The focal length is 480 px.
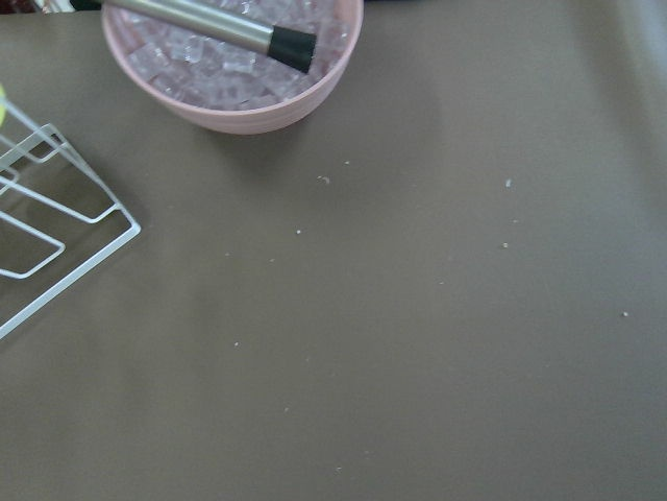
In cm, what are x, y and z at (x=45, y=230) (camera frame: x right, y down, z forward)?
(-25.0, -2.0, 41.9)

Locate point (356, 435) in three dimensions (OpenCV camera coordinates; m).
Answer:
(0.018, 0.144, 0.384)

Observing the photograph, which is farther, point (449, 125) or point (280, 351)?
point (449, 125)

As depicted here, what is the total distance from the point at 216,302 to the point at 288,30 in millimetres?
219

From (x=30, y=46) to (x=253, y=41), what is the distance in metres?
0.29

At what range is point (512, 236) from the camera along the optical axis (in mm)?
429

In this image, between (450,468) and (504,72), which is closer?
(450,468)

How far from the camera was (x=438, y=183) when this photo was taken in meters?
0.44

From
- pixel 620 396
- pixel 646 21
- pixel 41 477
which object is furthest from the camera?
pixel 646 21

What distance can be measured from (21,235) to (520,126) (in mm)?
459

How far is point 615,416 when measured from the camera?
392mm

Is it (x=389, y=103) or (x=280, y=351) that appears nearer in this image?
(x=280, y=351)

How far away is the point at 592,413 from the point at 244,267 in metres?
0.31

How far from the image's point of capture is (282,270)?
41.6 cm

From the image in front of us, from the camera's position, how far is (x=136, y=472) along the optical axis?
37.4cm

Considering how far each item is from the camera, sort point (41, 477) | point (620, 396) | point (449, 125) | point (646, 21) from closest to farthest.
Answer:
point (41, 477) < point (620, 396) < point (449, 125) < point (646, 21)

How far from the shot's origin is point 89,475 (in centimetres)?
37.3

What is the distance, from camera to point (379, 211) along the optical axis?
0.43 m

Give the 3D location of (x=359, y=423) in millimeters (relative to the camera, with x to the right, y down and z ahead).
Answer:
(20, 135, 387)

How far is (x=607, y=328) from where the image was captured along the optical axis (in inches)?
16.14

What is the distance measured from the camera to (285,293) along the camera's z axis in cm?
41.1

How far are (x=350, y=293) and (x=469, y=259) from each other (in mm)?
108

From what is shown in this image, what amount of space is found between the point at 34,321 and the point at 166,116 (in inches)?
8.33
